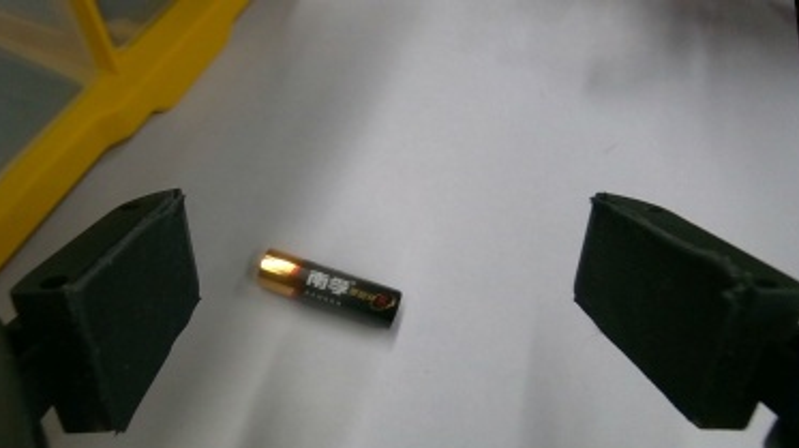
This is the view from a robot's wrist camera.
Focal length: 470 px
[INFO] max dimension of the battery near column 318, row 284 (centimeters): 5.0
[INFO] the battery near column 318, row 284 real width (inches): 0.5
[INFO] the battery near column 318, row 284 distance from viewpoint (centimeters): 15.7
